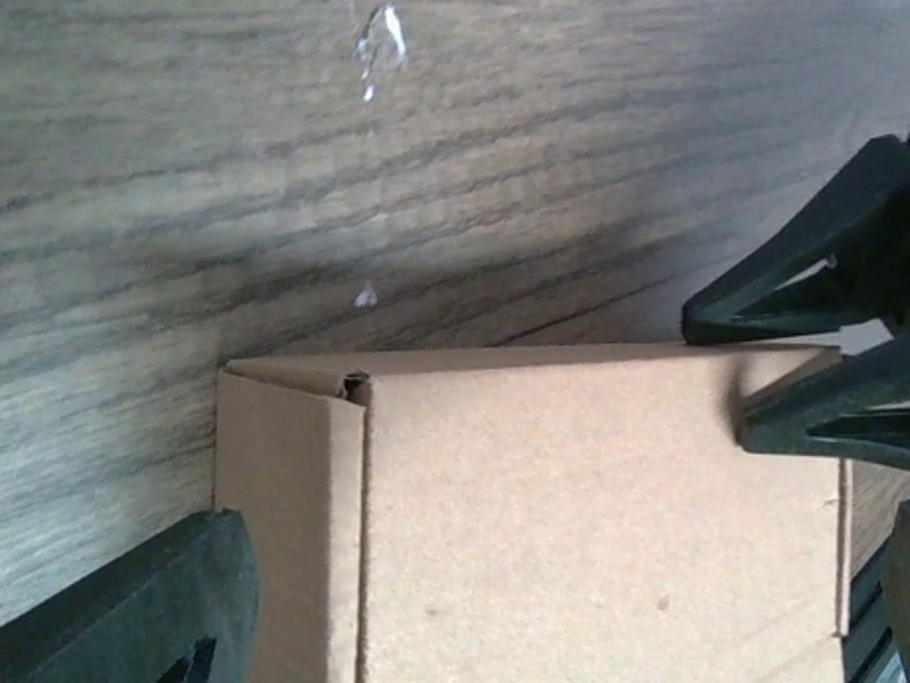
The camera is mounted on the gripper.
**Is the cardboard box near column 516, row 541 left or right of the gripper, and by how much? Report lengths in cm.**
left by 1.0 cm

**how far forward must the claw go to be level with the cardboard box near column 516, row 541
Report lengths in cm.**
3.8 cm

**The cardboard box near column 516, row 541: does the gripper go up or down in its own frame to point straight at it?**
down

